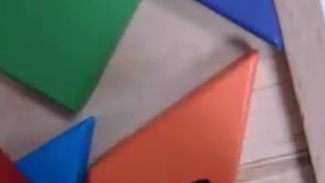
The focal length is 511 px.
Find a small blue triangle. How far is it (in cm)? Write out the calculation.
Position in the image: (61, 171)
Opposite edges: (20, 171), (85, 179)
Apparent size = sqrt((85 - 20)^2 + (179 - 171)^2) = 65 px
Real size ≈ 1.6 cm
Distance = focal length * real size / apparent size = 511 * 1.6 / 65 = 12.6 cm
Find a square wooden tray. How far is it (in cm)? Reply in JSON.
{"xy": [315, 94], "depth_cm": 12.1}
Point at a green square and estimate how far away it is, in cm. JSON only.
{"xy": [44, 0], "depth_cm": 11.5}
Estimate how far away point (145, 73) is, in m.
0.128
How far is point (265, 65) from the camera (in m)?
0.125
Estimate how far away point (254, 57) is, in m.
0.120
